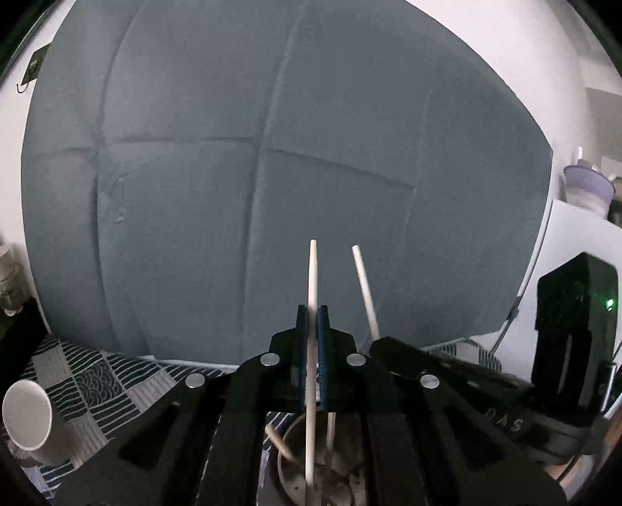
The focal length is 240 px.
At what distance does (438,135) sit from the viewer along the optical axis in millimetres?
279

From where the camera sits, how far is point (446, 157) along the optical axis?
295 mm

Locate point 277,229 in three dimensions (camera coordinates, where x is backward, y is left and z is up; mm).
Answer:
(-270, 37, 28)

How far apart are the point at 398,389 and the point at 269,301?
251 millimetres

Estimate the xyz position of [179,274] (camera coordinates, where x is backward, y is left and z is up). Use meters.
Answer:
(-0.259, 0.157, -0.025)

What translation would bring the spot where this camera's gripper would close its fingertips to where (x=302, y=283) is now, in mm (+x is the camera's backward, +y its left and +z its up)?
(-176, 9, -3)

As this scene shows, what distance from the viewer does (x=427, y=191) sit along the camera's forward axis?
30.6 centimetres

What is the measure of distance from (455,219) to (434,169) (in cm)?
10.1

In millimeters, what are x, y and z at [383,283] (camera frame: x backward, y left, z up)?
(-345, -110, -44)

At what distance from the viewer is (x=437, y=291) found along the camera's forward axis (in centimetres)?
39.4

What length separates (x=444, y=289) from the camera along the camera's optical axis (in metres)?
0.400

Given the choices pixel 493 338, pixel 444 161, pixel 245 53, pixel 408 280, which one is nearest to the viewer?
pixel 245 53

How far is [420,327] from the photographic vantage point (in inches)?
16.79

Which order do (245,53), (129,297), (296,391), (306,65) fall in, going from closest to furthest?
1. (296,391)
2. (245,53)
3. (306,65)
4. (129,297)

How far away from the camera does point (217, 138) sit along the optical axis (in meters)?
0.215

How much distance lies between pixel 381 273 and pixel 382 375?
10.97 inches

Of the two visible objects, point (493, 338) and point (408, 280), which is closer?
point (408, 280)

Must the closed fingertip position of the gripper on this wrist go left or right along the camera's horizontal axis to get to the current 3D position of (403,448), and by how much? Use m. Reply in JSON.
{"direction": "right", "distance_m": 0.023}

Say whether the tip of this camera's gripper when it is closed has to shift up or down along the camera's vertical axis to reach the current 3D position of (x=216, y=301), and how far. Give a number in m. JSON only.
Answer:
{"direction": "down", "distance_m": 0.025}

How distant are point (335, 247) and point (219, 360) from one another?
24.4 centimetres

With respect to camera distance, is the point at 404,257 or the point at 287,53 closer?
the point at 287,53

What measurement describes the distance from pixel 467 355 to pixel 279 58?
0.678 m

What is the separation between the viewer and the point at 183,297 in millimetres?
271

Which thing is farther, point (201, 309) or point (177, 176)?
point (201, 309)

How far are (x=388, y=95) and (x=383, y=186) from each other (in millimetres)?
121

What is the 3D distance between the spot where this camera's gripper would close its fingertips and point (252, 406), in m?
0.075

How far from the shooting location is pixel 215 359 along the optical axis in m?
0.324
